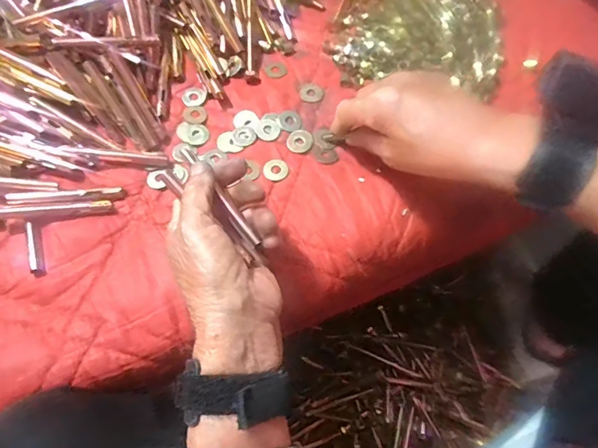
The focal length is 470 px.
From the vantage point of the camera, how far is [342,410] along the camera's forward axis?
63.7cm

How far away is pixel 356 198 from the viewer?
40.2 centimetres

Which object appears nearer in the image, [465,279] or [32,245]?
[32,245]

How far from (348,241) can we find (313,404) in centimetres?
34.3

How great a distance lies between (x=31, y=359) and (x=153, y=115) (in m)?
0.223

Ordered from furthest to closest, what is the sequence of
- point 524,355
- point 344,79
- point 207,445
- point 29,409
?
1. point 524,355
2. point 344,79
3. point 29,409
4. point 207,445

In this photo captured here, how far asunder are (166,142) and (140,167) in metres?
0.032

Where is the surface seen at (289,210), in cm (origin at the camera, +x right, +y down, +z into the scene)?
(-0.8, -1.2, 39.7)

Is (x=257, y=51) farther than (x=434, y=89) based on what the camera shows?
Yes

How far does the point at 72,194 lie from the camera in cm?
39.1

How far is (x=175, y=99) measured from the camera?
17.56 inches

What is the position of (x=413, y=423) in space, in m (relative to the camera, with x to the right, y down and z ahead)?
(0.154, 0.270, 0.638)

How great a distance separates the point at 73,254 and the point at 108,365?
0.315ft

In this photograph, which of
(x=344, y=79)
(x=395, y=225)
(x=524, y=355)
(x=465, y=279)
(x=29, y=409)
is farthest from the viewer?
(x=465, y=279)

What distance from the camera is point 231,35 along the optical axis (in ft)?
1.480

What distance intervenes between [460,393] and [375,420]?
5.54 inches

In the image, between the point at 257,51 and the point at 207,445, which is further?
the point at 257,51

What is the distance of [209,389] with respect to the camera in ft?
0.861

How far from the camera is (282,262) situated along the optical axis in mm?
391

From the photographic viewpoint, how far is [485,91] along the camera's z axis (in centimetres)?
44.4

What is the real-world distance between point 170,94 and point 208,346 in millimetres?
270

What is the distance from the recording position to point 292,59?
47.0cm

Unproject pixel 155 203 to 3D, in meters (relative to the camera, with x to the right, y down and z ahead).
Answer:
(-0.122, -0.018, 0.400)
